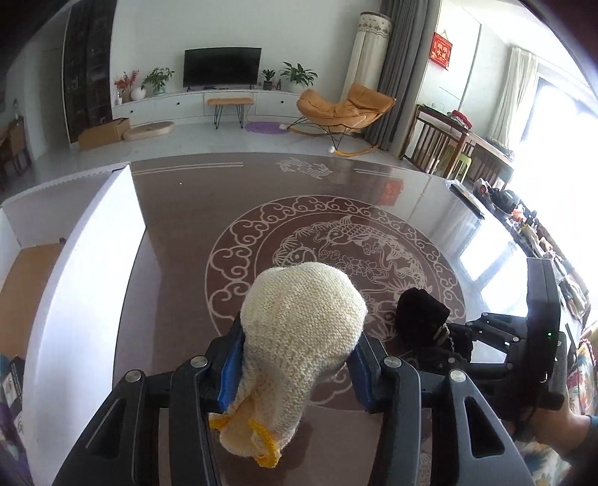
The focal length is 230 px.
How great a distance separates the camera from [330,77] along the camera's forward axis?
213.9 centimetres

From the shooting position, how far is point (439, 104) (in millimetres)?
1765

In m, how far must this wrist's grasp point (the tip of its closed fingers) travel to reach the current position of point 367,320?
0.14

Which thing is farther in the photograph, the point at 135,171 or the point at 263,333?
the point at 135,171

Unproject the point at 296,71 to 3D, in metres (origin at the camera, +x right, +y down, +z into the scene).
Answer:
(0.049, -2.148, 2.001)

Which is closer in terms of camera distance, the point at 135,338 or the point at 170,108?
the point at 135,338

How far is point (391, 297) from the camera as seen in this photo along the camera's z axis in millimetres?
263

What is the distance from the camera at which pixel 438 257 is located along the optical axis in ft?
1.10

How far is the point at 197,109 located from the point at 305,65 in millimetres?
1346

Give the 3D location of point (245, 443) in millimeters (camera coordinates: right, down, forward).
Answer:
(-25, 97, 90)

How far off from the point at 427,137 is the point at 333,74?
4.458ft

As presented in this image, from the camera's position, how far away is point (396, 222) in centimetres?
38.0

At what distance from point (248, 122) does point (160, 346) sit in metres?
2.65

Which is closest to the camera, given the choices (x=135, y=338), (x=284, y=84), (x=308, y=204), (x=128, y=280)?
(x=135, y=338)

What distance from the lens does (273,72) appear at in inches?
79.25

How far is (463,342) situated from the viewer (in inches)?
7.17

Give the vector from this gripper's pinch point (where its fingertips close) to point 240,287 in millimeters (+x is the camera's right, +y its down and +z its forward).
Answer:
(-55, -4, 109)

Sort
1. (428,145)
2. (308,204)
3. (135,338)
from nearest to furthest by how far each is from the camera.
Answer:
1. (135,338)
2. (308,204)
3. (428,145)

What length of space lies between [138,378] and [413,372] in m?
0.10

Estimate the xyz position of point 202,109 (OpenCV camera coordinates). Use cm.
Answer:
(-100.1, -164.9, 201.1)

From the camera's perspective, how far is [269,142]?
1855mm

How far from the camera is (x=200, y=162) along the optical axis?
0.42 meters

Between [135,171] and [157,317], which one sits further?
[135,171]

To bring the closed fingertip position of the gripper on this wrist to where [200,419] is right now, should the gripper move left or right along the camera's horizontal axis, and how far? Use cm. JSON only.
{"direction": "left", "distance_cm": 2.6}

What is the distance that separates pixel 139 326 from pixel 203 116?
2.65 m

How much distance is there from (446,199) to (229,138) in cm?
189.9

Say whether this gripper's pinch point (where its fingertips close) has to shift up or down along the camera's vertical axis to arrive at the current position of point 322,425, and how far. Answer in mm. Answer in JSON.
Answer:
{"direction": "down", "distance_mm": 106}
